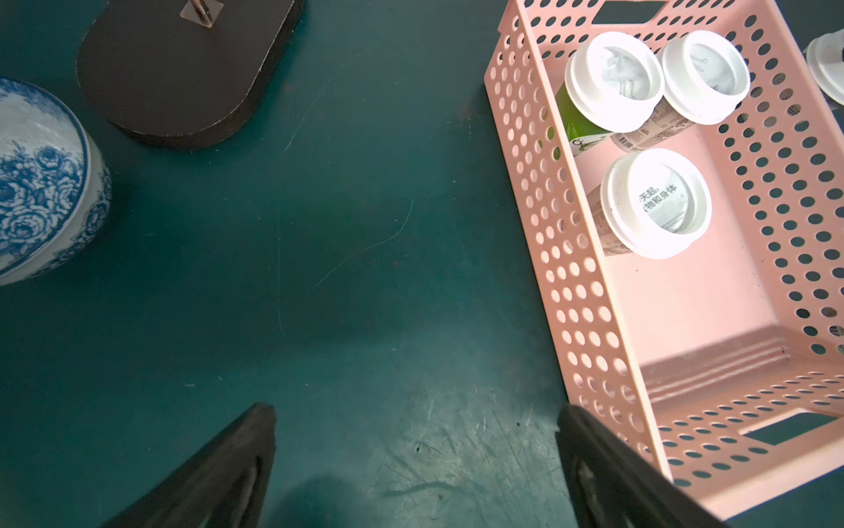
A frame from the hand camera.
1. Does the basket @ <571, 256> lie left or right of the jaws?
right
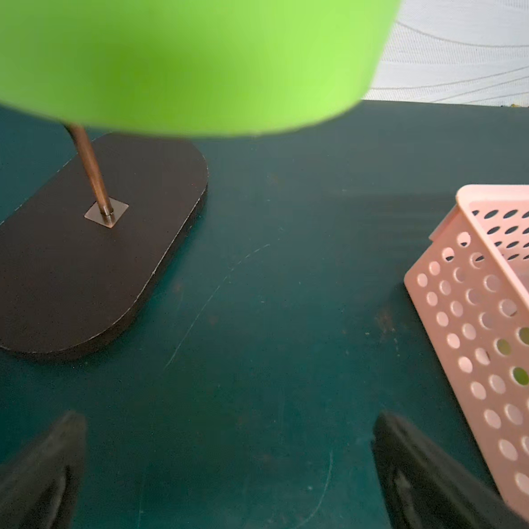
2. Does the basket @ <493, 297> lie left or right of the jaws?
right
